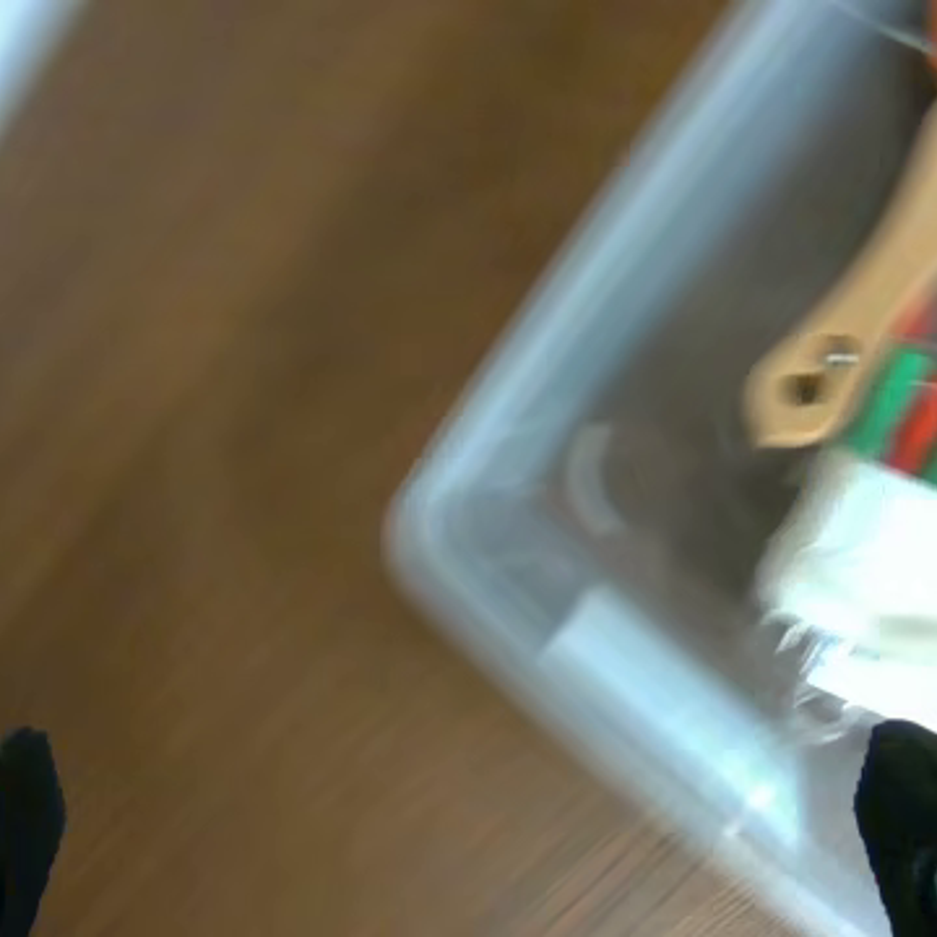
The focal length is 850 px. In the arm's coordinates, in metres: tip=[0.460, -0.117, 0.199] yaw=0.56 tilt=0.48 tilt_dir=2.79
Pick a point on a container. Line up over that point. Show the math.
Container: at (594, 503)
Going straight down, the gripper lands at: (642, 527)
Gap right in the image: about -0.017 m
Gap up in the image: about 0.007 m
Image right, in the arm's axes = (cos(yaw), sin(yaw)) = (cos(0.56), sin(0.56)) = (0.847, 0.531)
Image up, in the arm's axes = (-sin(yaw), cos(yaw)) = (-0.531, 0.847)
Move = gap right * image right + gap up * image up = -0.017 * (0.847, 0.531) + 0.007 * (-0.531, 0.847) = (-0.018, -0.003) m
Goal = tip + move = (0.460, -0.117) + (-0.018, -0.003) = (0.442, -0.120) m
Length of the move = sqrt((-0.018)^2 + (-0.003)^2) = 0.018 m
Lined up to begin with (within 0.02 m)? 0.018 < 0.02, so yes
